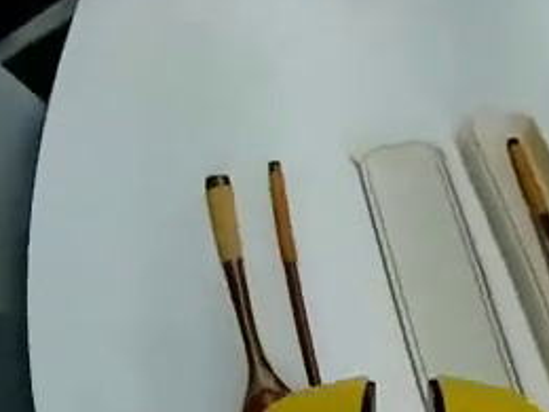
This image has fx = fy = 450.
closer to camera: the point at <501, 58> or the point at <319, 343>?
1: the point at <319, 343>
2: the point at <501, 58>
1: the point at <319, 343>

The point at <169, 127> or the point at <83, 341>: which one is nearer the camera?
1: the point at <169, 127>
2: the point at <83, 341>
2: the point at <83, 341>

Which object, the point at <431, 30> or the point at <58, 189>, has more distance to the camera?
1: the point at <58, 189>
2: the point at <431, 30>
2: the point at <431, 30>

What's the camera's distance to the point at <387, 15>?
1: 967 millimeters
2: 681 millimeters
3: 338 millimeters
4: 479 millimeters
3: 338 millimeters

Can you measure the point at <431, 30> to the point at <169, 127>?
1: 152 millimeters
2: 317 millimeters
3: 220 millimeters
3: 220 millimeters

